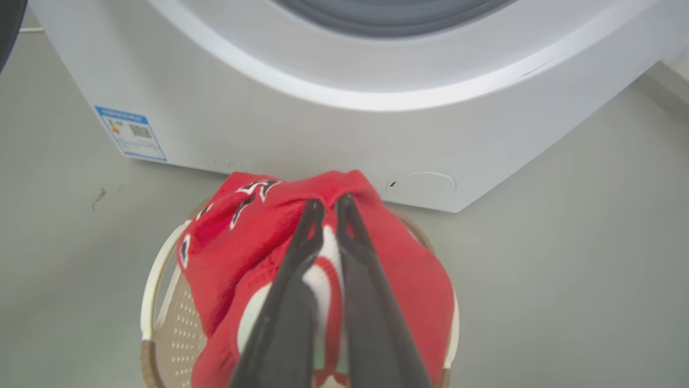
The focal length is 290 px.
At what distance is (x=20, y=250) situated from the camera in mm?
387

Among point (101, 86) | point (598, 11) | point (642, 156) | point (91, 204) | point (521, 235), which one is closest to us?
point (598, 11)

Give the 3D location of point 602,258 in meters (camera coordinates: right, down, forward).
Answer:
(0.567, 0.141, 0.624)

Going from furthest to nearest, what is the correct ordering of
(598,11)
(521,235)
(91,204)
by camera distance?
(521,235), (91,204), (598,11)

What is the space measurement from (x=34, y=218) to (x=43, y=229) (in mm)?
28

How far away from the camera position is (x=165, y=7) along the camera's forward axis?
0.829 feet

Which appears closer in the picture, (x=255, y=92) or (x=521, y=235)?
(x=255, y=92)

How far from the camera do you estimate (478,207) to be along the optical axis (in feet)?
2.028

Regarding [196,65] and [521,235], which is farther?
[521,235]

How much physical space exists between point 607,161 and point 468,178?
0.654 m

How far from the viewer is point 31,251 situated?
39.0cm

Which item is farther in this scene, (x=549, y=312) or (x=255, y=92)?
(x=549, y=312)

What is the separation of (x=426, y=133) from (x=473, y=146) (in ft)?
0.241

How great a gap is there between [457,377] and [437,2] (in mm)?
502

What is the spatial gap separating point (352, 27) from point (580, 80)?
0.804ft

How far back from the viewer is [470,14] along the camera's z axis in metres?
0.259

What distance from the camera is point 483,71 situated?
31.0 cm

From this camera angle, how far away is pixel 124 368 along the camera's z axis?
353 millimetres

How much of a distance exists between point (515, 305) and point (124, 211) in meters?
0.690

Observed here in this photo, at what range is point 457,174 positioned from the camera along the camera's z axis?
45.2cm

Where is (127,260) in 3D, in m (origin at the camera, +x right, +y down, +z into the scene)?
(-0.324, 0.100, 0.415)

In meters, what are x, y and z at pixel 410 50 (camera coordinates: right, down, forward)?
(0.069, -0.152, 0.297)

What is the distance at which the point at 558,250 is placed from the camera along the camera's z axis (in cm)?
60.8
